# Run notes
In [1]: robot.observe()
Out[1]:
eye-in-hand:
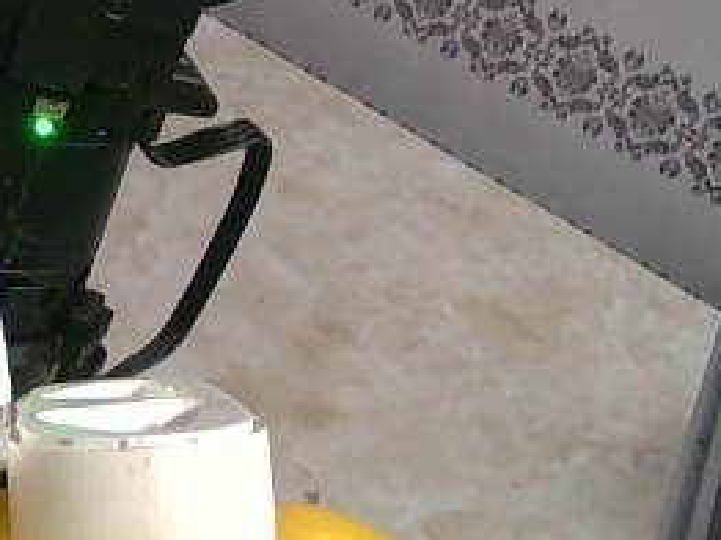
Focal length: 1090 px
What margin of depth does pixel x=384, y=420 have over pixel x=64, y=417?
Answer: 17.4 in more distance.
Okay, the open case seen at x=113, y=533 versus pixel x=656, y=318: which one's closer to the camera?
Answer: the open case seen at x=113, y=533
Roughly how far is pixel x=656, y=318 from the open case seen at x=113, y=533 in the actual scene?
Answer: It comes to 26.8 in.
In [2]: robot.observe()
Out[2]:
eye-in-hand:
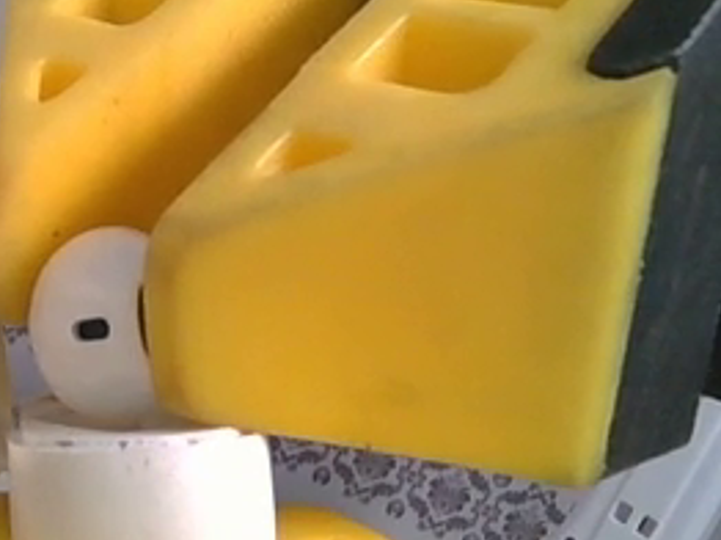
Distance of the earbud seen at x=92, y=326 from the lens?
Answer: The earbud seen at x=92, y=326 sits about 3.2 in away.
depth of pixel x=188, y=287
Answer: I'd say 2.9 in.
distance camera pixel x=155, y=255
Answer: Estimated at 2.9 in.
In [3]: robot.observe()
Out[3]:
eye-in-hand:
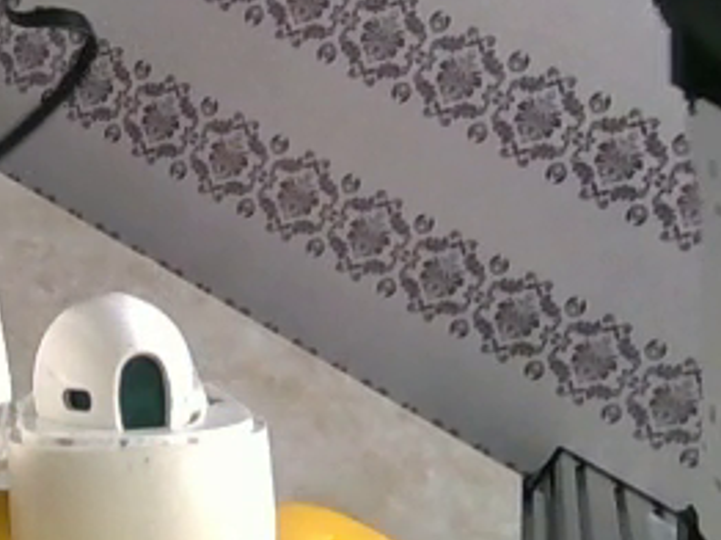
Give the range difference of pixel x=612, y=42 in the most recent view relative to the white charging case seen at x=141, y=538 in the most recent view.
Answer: Pixel x=612, y=42 in the most recent view sits 26.7 in further back.
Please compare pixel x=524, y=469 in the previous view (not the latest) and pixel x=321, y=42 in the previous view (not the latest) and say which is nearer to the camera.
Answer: Pixel x=524, y=469 in the previous view (not the latest) is nearer the lens.
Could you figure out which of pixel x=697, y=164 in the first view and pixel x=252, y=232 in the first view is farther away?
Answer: It would be pixel x=697, y=164 in the first view.
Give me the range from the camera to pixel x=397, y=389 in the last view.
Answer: That's 33.2 in.
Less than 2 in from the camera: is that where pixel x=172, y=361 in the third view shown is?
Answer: No.
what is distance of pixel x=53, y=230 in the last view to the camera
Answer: That's 28.5 in.
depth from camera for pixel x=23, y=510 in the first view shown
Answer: Looks like 3.0 in.
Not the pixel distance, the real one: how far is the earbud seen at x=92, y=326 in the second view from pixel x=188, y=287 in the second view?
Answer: I get 0.4 in.
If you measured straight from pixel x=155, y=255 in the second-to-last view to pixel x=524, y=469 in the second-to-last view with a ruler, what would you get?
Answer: Estimated: 1.4 in.
